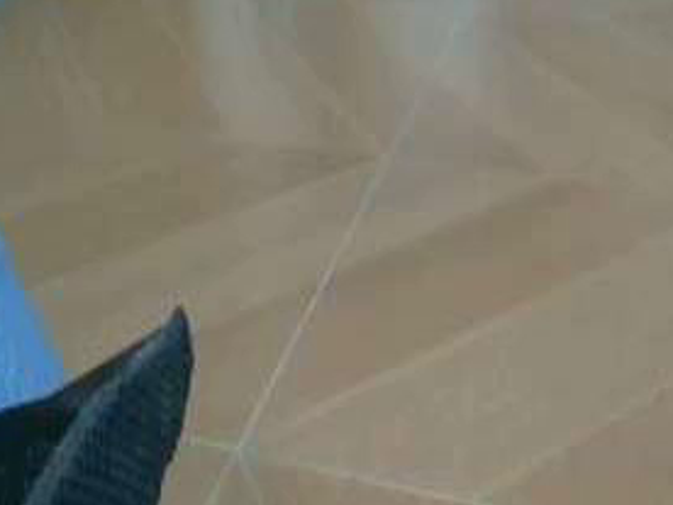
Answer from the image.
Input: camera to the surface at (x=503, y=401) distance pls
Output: Approx. 668 millimeters.
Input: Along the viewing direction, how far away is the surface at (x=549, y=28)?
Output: Approx. 1206 millimeters.
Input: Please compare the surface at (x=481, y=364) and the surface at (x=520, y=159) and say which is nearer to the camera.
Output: The surface at (x=481, y=364).
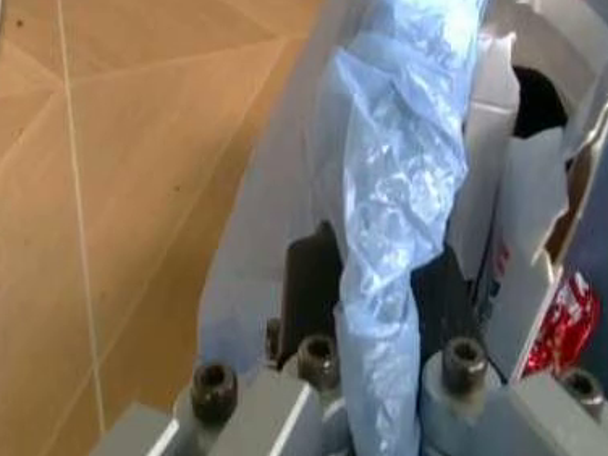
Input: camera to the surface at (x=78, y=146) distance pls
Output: Approx. 450 millimeters.
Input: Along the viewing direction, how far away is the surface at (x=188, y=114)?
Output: Approx. 475 millimeters.
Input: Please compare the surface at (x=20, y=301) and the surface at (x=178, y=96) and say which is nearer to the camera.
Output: The surface at (x=20, y=301).
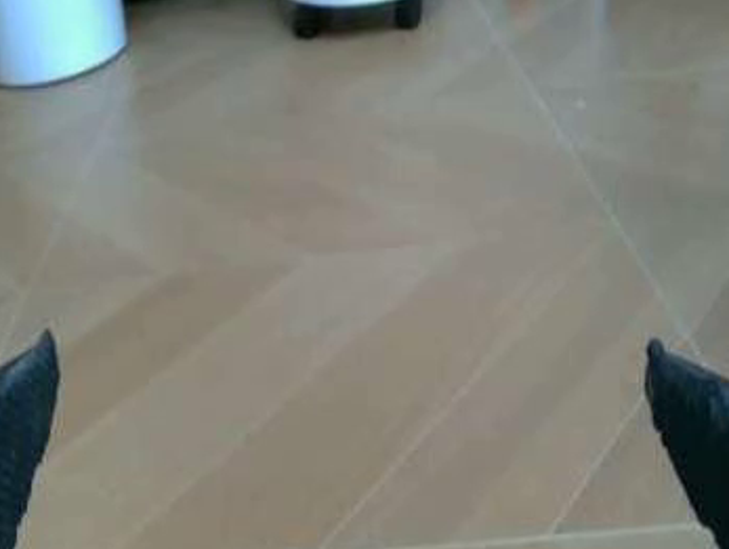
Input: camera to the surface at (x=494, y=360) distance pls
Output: Approx. 770 millimeters.
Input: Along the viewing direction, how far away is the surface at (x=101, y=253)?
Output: Approx. 978 millimeters.
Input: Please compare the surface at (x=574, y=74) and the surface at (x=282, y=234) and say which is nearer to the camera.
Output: The surface at (x=282, y=234).
